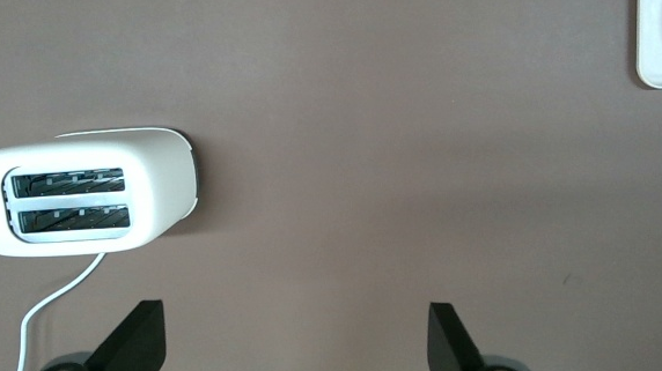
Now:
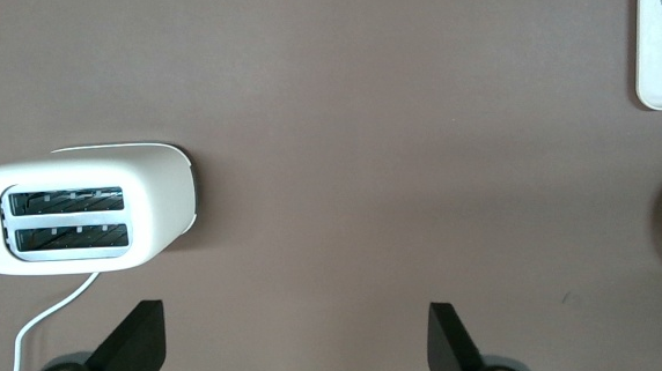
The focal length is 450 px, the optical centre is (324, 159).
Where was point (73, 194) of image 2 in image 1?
[75, 178]
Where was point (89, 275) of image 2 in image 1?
[95, 257]
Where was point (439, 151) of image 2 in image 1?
[438, 133]
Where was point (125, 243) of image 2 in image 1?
[127, 224]
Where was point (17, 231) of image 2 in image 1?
[20, 213]
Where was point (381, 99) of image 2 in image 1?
[380, 82]
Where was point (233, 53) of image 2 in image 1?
[232, 37]
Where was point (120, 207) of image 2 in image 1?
[121, 188]
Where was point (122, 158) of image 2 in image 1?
[123, 141]
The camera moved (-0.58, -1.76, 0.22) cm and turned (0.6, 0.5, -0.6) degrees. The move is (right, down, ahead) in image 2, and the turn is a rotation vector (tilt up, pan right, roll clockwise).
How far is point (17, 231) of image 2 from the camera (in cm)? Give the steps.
Match in image 1: (20, 213)
Lens distortion: small
Corrected for the turn = (20, 213) rotated by (-0.6, -0.5, 0.6) degrees = (13, 215)
Shift in y = 215 − 231 = -16 px
Pixels from centre = 215 − 159 = 56 px
Depth = (focal length × move down − pixels from centre × move ahead) / shift = (450 × (-1.76) − 56 × 0.22) / (-16) = (-792 − 12.32) / (-16) = -804.32 / (-16) = 50.3 cm
